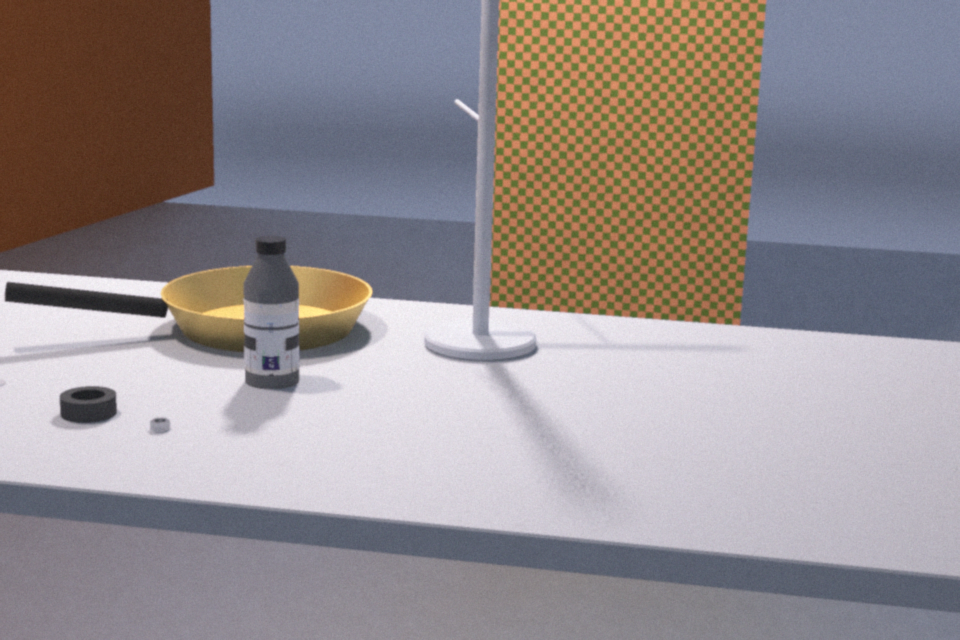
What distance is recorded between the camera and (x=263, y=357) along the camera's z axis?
4.783ft

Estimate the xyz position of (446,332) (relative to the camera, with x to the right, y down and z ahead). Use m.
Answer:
(-0.038, 0.014, 1.631)

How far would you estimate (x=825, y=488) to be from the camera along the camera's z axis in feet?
4.121

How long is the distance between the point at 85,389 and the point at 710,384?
63.4 cm

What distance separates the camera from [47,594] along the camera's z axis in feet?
8.950

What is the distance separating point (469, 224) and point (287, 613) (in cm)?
346.7

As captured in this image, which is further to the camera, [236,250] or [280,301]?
[236,250]

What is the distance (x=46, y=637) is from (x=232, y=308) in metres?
1.116

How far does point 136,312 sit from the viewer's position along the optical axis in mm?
1603

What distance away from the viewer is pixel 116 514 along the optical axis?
3.961 feet

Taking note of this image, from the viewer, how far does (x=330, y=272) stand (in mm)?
1758

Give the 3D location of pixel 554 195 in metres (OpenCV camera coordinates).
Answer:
(0.176, -0.295, 3.438)

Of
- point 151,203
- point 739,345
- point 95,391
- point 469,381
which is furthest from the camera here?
point 151,203

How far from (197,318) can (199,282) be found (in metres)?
0.166

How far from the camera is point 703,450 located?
4.384 ft

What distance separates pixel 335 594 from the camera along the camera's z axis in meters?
2.762

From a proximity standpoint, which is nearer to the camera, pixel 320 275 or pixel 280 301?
pixel 280 301
